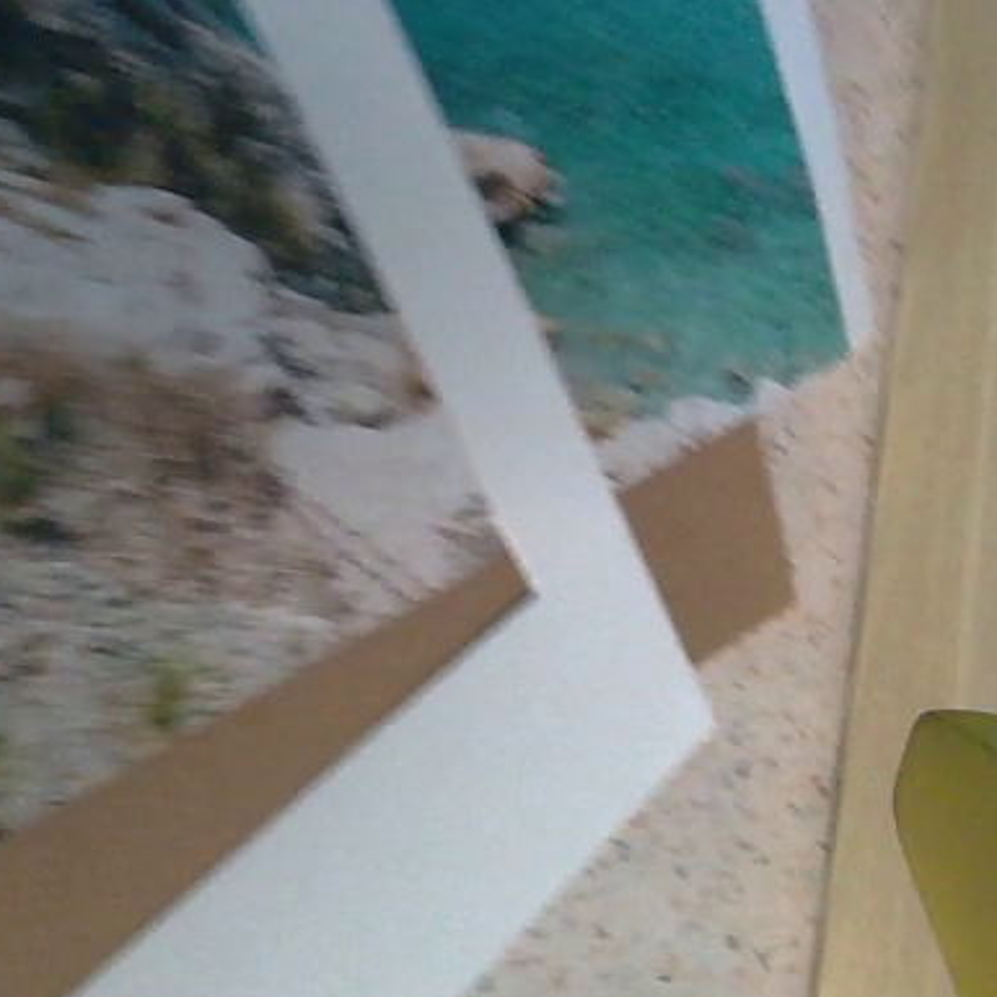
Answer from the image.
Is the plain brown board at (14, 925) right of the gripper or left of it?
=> left
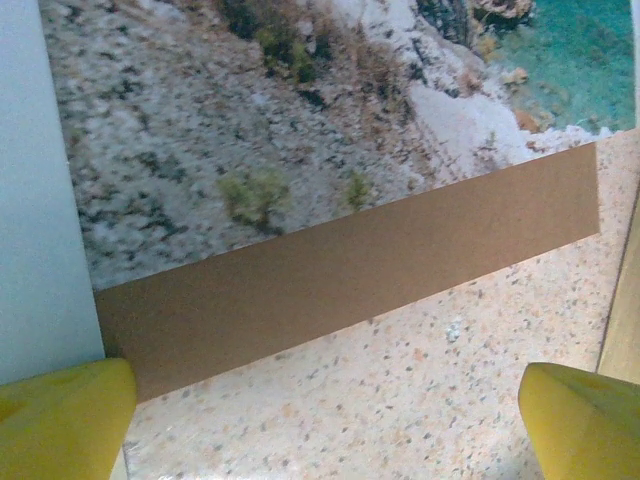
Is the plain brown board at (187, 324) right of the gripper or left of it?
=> left
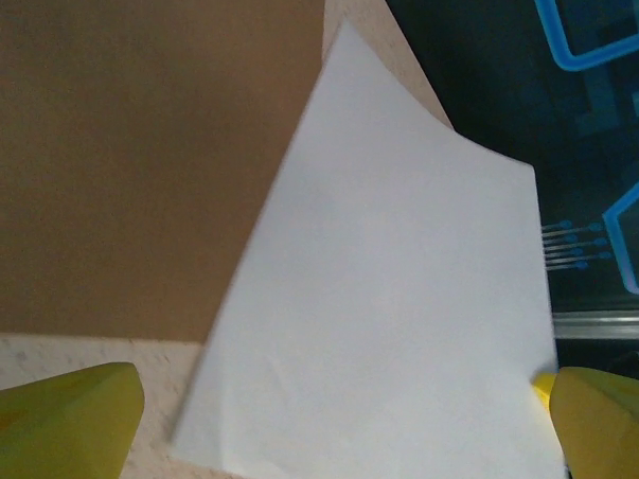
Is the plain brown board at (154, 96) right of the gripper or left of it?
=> left
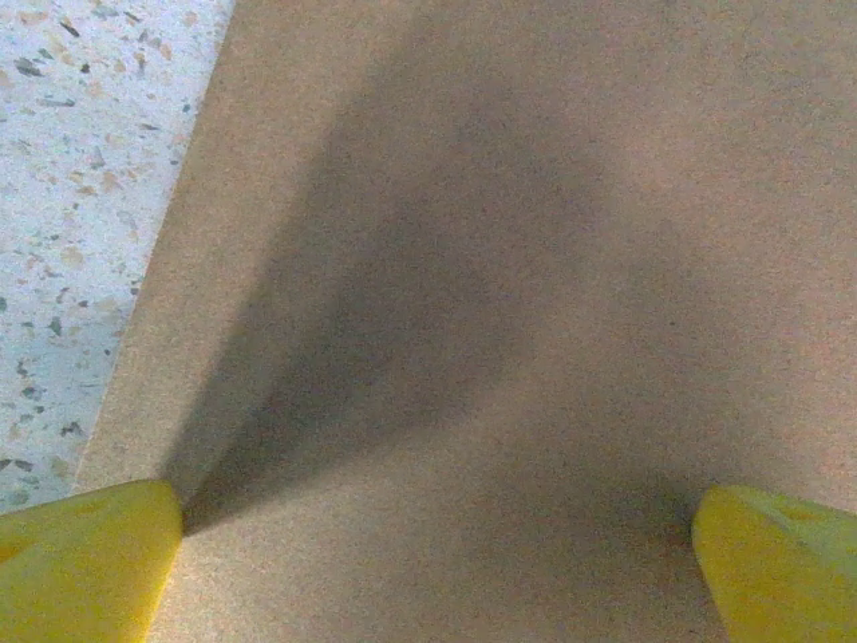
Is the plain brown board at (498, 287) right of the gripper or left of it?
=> right
